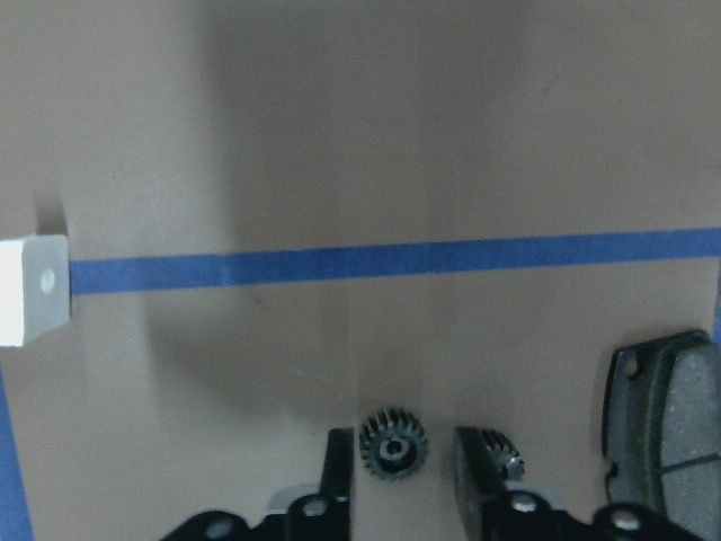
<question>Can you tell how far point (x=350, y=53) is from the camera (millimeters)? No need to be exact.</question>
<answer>Around 149 millimetres</answer>
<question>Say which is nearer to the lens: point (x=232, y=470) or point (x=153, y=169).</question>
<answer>Point (x=153, y=169)</answer>
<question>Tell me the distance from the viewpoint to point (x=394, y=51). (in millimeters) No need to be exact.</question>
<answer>Around 151 millimetres</answer>
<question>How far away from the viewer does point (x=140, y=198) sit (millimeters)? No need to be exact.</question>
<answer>Around 149 millimetres</answer>
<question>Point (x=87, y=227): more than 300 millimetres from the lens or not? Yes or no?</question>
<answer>No</answer>
